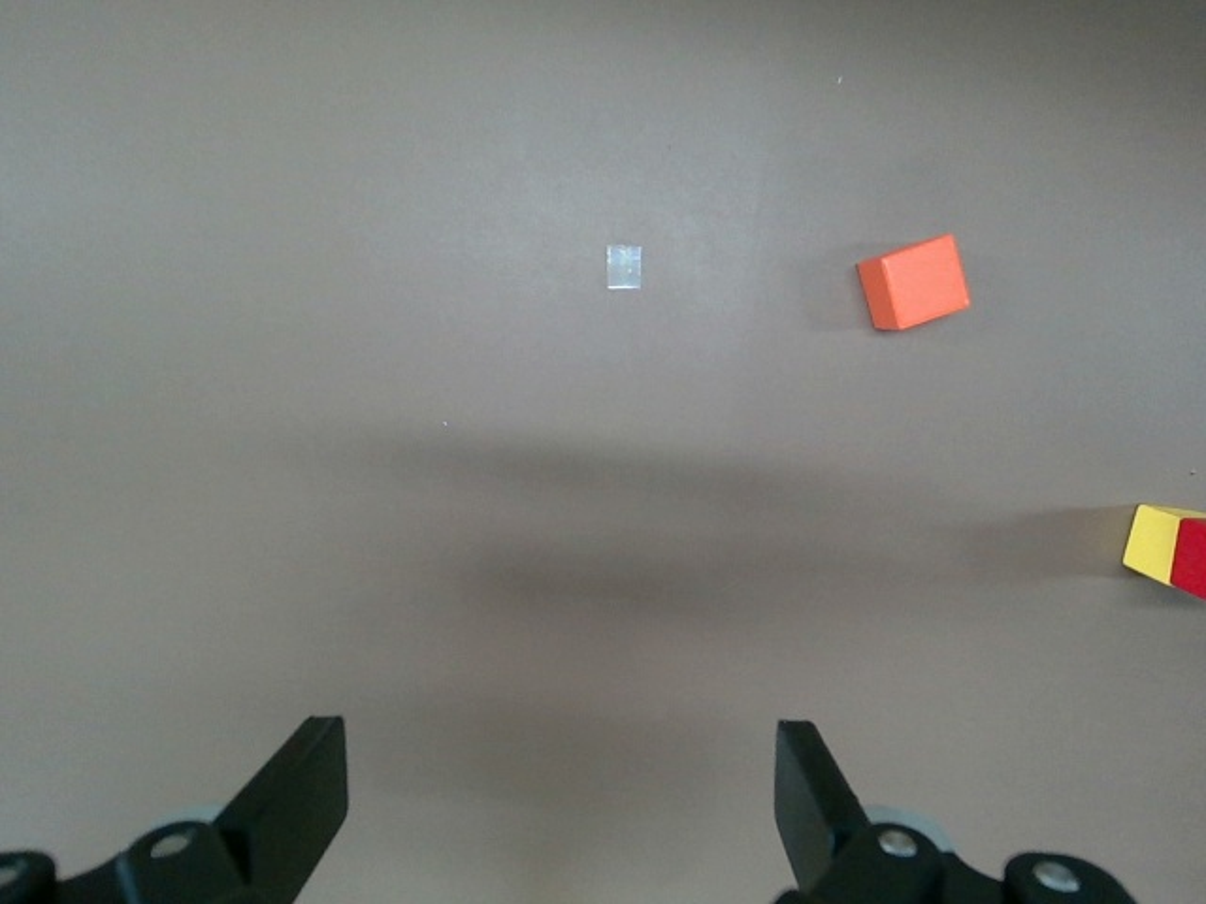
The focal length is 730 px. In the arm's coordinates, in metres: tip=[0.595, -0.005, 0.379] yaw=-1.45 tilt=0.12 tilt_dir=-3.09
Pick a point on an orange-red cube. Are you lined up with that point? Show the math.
Orange-red cube: pixel (914, 283)
Spot straight below the gripper: (599, 435)
Error right in the picture ≈ 0.210 m
Error up in the picture ≈ 0.107 m
Picture right, in the arm's axes = (cos(yaw), sin(yaw)) = (cos(-1.45), sin(-1.45)) = (0.121, -0.993)
Picture up, in the arm's axes = (-sin(yaw), cos(yaw)) = (0.993, 0.121)
Move = error right × picture right + error up × picture up = 0.210 × (0.121, -0.993) + 0.107 × (0.993, 0.121) = (0.132, -0.196) m
Goal = tip + move = (0.595, -0.005) + (0.132, -0.196) = (0.727, -0.201) m
Length of the move = √(0.132² + (-0.196)²) = 0.236 m
Lined up (within 0.02 m)? 0.236 ≥ 0.02, so no
